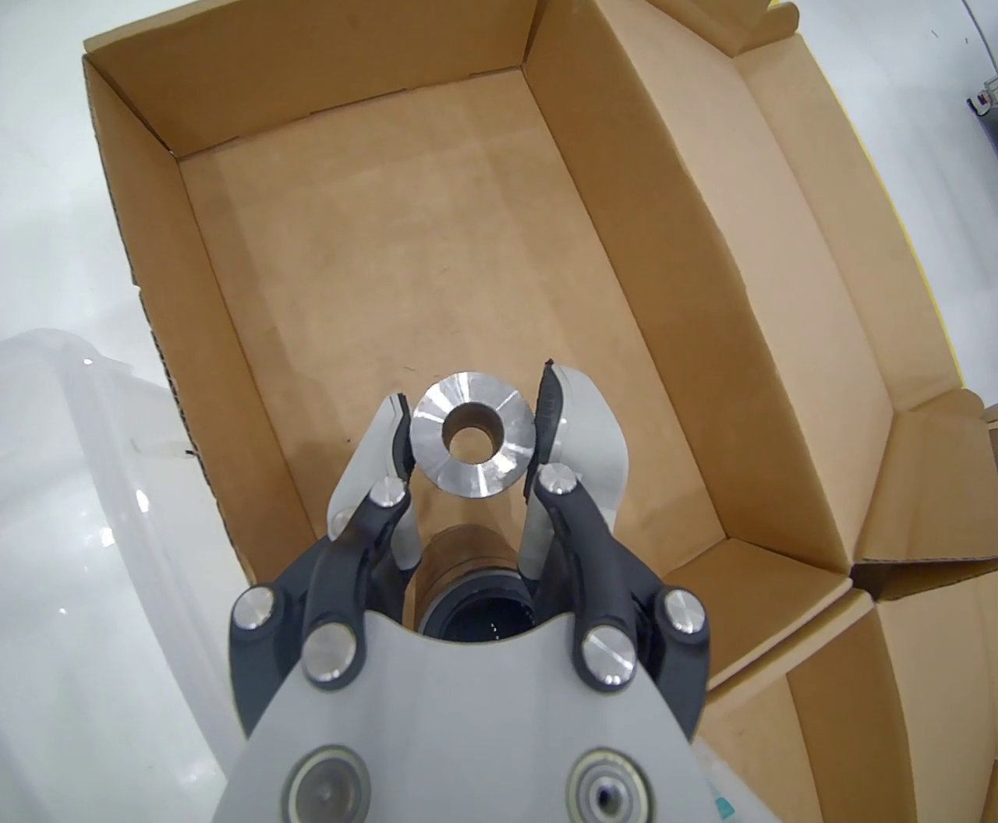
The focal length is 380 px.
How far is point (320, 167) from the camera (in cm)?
19.5
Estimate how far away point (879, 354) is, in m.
0.253
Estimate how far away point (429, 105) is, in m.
0.207
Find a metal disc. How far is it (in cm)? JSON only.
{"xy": [465, 398], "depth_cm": 11.5}
